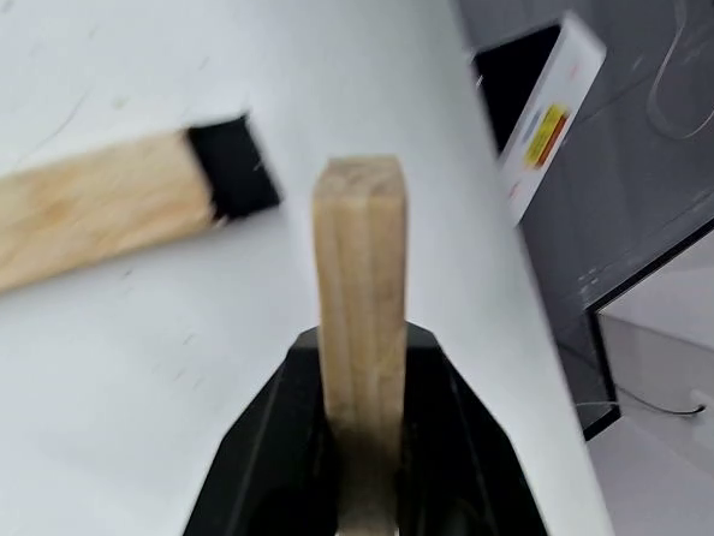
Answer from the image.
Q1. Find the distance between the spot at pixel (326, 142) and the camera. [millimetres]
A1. Roughly 171mm.

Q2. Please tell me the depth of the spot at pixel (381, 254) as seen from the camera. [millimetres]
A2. Its depth is about 53mm.

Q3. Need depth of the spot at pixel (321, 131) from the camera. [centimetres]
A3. It's about 16.9cm away.

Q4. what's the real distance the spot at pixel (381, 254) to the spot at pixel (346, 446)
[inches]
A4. 1.4in or so.

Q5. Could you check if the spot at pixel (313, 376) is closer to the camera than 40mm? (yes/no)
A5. no

